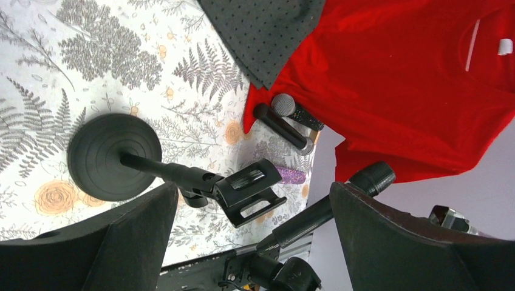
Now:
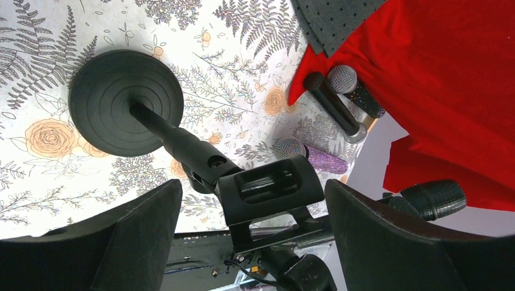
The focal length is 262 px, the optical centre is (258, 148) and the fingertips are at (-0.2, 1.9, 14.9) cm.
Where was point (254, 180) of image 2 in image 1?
[238, 180]
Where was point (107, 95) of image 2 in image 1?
[101, 151]
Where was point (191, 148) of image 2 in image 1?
[186, 174]
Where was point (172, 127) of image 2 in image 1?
[164, 164]
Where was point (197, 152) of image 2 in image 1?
[191, 175]
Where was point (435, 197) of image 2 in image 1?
[374, 177]
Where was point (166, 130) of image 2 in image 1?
[160, 167]
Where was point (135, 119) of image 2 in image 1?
[126, 166]
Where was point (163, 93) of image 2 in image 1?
[144, 141]
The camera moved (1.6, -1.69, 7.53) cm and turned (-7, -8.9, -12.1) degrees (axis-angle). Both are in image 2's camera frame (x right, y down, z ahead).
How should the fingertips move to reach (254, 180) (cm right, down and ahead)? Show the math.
Match in image 1: (238, 180)
Lens distortion: small
Corrected for the turn = (238, 180) rotated by (7, 8.9, 12.1) degrees = (276, 147)
Disparity in y = 147 - 180 = -33 px
Pixels from centre = 147 - 148 = -1 px
Depth = (focal length * move down - pixels from centre * move ahead) / disparity = (262 * (-1.69) - (-1) * 7.53) / (-33) = (-442.78 - (-7.53)) / (-33) = -435.25 / (-33) = 13.2 cm
Right of the camera = (x - centre x) * depth / focal length = (254 - 258) * 13.2 / 262 = -0.2 cm
Down from the camera = (y - centre y) * depth / focal length = (180 - 148) * 13.2 / 262 = 1.6 cm
From the fingertips = (right, down, depth) - fingertips = (-0.2, 1.6, 13.2) - (-0.2, 1.9, 14.9) = (0.0, -0.3, -1.7) cm
Between the fingers? maybe
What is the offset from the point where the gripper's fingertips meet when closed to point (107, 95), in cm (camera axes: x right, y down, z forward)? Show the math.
Match in image 1: (101, 151)
Lens distortion: small
Corrected for the turn = (101, 151) rotated by (7, 8.9, 12.1) degrees = (156, 93)
Disparity in x = 156 - 107 = 49 px
Pixels from centre = 156 - 258 = -102 px
Depth = (focal length * move right - pixels from centre * move ahead) / disparity = (262 * 1.6 - (-102) * 7.53) / 49 = (419.2 - (-768.06)) / 49 = 1187.26 / 49 = 24.2 cm
Right of the camera ~ -14.1 cm
Down from the camera ~ -5.0 cm
From the fingertips = (right, down, depth) - fingertips = (-14.1, -5.0, 24.2) - (-0.2, 1.9, 14.9) = (-13.9, -6.9, 9.3) cm
Between the fingers? no
